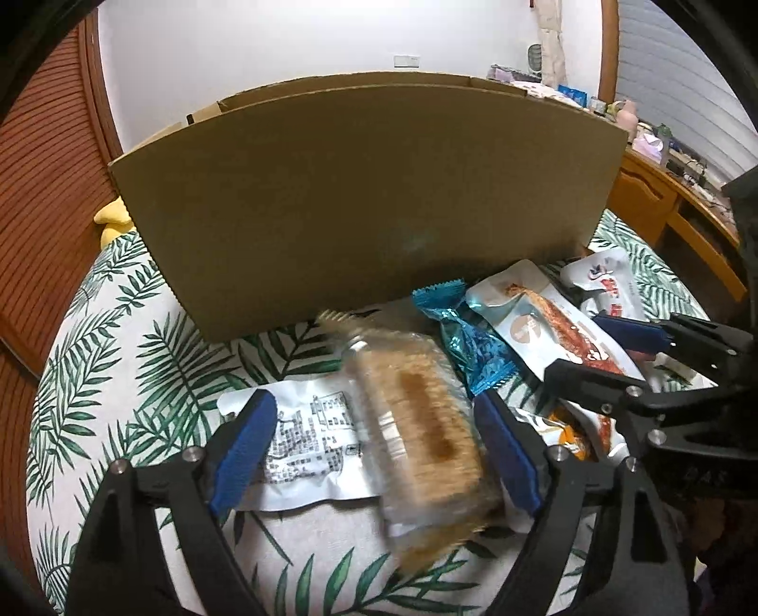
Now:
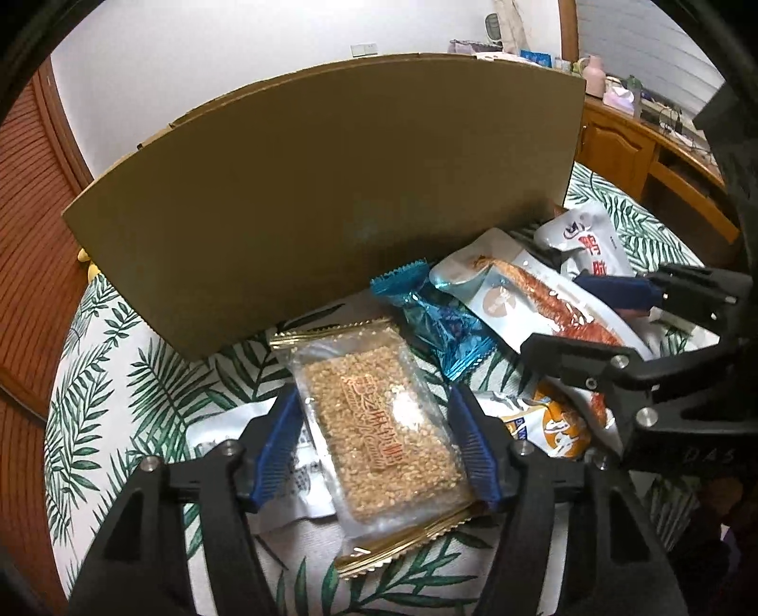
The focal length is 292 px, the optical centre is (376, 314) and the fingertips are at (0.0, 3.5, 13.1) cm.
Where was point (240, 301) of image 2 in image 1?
[278, 292]
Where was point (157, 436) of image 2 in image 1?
[164, 413]
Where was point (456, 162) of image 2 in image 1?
[497, 192]
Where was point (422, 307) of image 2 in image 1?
[459, 324]
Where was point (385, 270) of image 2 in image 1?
[426, 283]
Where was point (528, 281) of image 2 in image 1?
[554, 314]
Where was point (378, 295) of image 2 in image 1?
[418, 307]
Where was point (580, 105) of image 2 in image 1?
[620, 156]
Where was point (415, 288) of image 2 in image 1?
[452, 305]
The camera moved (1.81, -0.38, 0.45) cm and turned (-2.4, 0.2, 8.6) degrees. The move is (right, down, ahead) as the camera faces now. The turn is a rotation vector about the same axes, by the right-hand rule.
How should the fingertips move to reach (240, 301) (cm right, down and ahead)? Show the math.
In image 1: (278, 292)
Lens distortion: too large to triangulate
Depth by eye ~ 14.1 cm
Right of the camera ~ -7.1 cm
Down from the camera ~ -0.7 cm
Offset = (right, down, depth) - fingertips = (-7.1, -0.7, 14.1) - (0.0, 3.5, 13.1) = (-7.1, -4.2, 1.0) cm
Between the fingers? no
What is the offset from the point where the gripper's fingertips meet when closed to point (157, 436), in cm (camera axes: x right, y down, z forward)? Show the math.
In image 1: (164, 413)
Lens distortion: too large to triangulate
Depth by eye ~ 12.6 cm
Right of the camera ~ -13.1 cm
Down from the camera ~ 7.3 cm
Offset = (right, down, depth) - fingertips = (-13.1, 7.3, 12.6) - (0.0, 3.5, 13.1) = (-13.1, 3.8, -0.5) cm
Between the fingers? no
